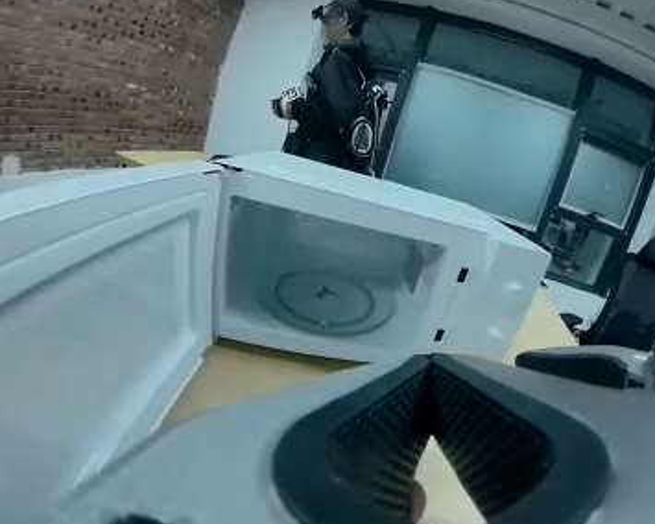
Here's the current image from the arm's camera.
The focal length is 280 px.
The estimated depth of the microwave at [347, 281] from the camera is 567 mm.
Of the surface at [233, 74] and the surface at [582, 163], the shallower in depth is the surface at [582, 163].
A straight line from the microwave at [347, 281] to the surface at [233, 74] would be 3129 mm long.
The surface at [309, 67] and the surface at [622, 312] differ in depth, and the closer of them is the surface at [622, 312].
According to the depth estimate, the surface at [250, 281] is 485 mm from the camera.
